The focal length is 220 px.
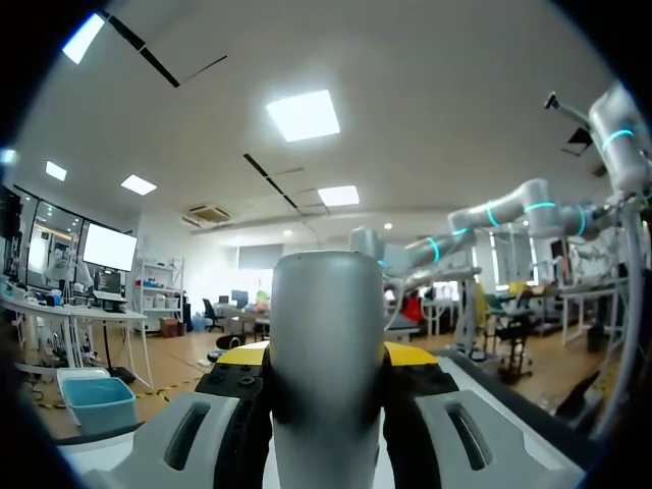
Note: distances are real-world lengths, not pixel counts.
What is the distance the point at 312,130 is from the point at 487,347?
335.1cm

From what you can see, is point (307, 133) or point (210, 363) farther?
point (210, 363)

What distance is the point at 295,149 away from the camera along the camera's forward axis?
7.612ft

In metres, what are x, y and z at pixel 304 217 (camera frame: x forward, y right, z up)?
(4.345, -0.553, 0.708)

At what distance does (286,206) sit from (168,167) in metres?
2.25

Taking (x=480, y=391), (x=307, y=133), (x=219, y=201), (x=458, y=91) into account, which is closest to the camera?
(x=480, y=391)

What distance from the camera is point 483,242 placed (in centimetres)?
493.2

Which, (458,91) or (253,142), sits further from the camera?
(253,142)

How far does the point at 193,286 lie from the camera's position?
184.04 inches

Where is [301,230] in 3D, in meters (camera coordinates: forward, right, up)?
(4.932, -0.695, 0.495)

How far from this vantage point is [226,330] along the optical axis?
4.69 meters

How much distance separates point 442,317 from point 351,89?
15.095 feet

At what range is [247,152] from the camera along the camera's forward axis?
2268 mm

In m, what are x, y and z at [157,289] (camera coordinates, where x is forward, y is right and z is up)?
(3.285, -3.524, -0.763)

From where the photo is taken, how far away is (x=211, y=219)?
4.22 m

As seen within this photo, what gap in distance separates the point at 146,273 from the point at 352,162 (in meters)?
4.61

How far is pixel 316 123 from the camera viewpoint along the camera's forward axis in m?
1.85

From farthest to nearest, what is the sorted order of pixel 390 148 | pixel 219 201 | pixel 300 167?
pixel 219 201 > pixel 300 167 > pixel 390 148

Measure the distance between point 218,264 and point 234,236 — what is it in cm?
121.9

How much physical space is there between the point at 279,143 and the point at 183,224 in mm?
3731

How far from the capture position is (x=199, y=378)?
5.887 ft

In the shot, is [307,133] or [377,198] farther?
[377,198]

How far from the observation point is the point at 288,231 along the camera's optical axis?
4.97 metres
